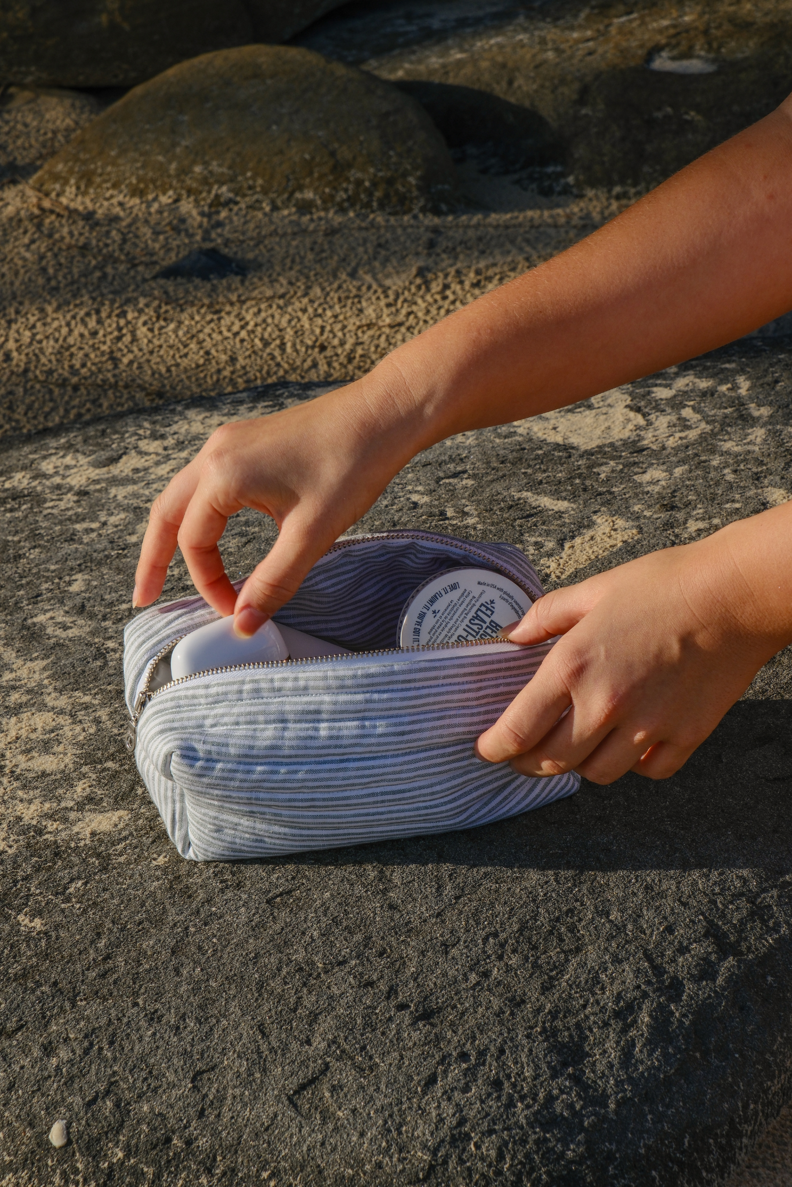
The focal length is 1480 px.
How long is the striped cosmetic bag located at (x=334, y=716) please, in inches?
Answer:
7.6 inches
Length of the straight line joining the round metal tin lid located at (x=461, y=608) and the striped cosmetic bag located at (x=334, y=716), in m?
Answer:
0.088 meters
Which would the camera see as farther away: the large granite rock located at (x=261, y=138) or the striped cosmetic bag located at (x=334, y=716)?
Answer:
The large granite rock
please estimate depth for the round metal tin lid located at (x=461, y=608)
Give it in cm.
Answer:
70.3 centimeters
